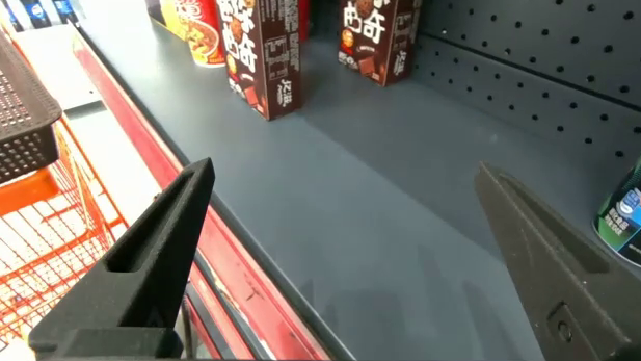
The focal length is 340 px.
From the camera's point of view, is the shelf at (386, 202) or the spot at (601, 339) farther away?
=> shelf at (386, 202)
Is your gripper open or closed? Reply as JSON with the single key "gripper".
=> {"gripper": "open"}
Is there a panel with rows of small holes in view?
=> Yes, there is.
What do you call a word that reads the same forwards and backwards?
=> A palindrome
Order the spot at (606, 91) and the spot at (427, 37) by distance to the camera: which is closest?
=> spot at (606, 91)
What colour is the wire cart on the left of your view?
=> Orange
